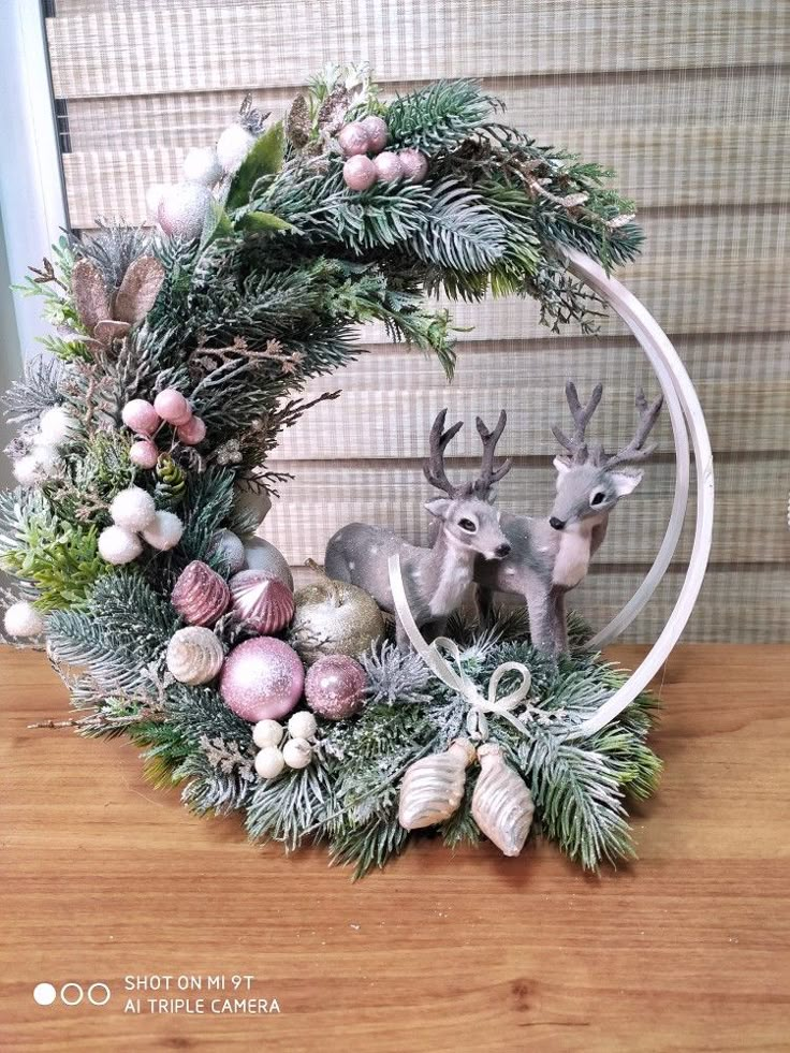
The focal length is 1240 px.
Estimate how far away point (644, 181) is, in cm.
79.5
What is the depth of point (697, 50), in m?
0.777
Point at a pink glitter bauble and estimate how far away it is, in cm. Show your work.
Location: (262, 679)
Edges: (233, 711), (291, 647)
Size in the image = √((291 - 233)² + (711 - 647)²) = 86 px
True size ≈ 4.3 cm
Distance = focal length × true size / size in the image = 1240 × 4.3 / 86 = 62.0 cm
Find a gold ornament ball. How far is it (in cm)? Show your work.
Location: (334, 620)
Edges: (291, 626), (381, 615)
Size in the image = √((381 - 291)² + (626 - 615)²) = 91 px
True size ≈ 4.8 cm
Distance = focal length × true size / size in the image = 1240 × 4.8 / 91 = 65.4 cm
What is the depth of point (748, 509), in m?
0.857
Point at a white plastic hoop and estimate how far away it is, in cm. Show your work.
Location: (703, 464)
Edges: (634, 296), (652, 678)
Size in the image = √((652 - 634)² + (678 - 296)²) = 382 px
True size ≈ 18.8 cm
Distance = focal length × true size / size in the image = 1240 × 18.8 / 382 = 61.0 cm
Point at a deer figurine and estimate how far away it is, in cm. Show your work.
Location: (567, 524)
Edges: (532, 642), (640, 389)
Size in the image = √((640 - 532)² + (642 - 389)²) = 275 px
True size ≈ 14.6 cm
Distance = focal length × true size / size in the image = 1240 × 14.6 / 275 = 65.8 cm
